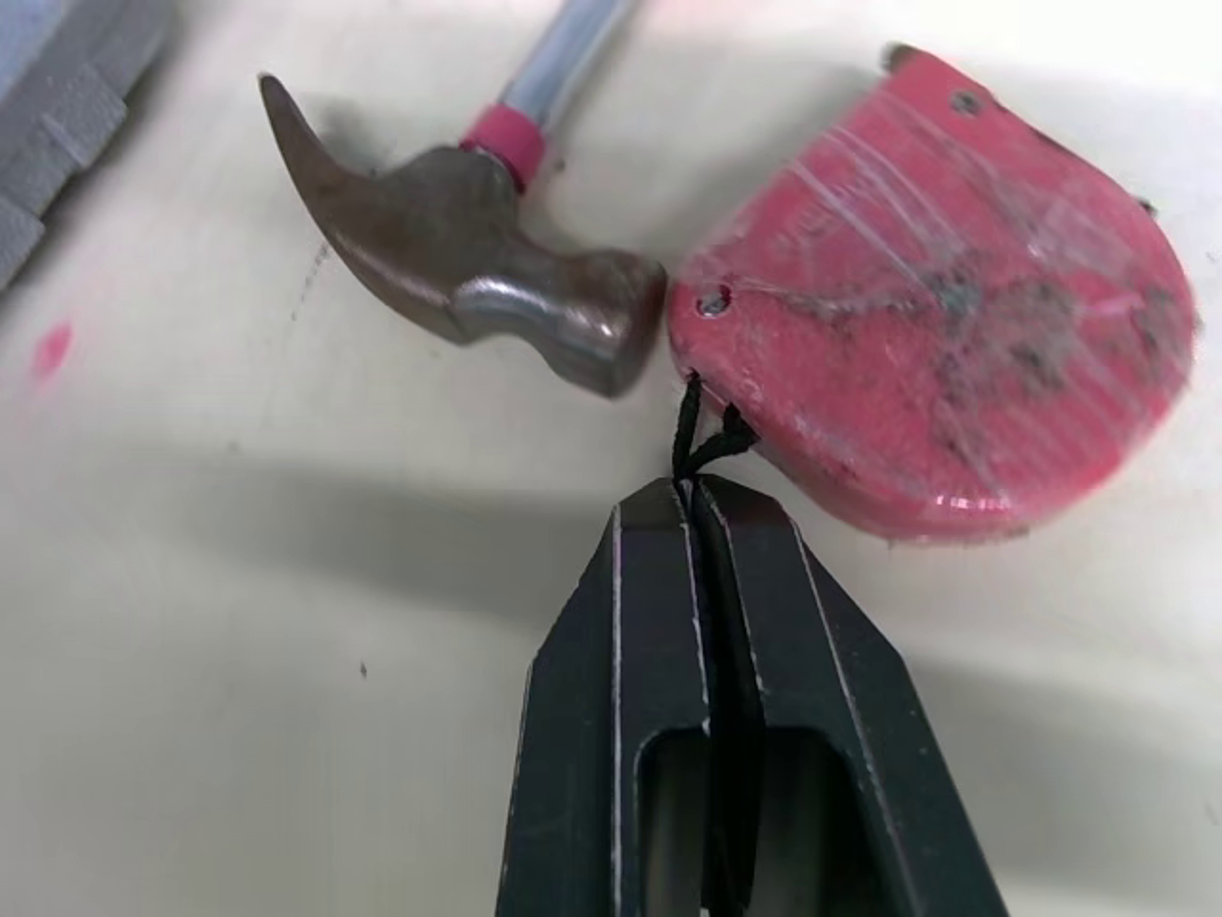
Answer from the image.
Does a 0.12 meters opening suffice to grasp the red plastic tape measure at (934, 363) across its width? Yes
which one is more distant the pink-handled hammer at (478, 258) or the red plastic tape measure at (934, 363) pink-handled hammer
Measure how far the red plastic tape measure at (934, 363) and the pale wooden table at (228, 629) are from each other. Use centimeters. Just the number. 9.5
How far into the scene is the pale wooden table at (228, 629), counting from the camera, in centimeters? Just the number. 10.1
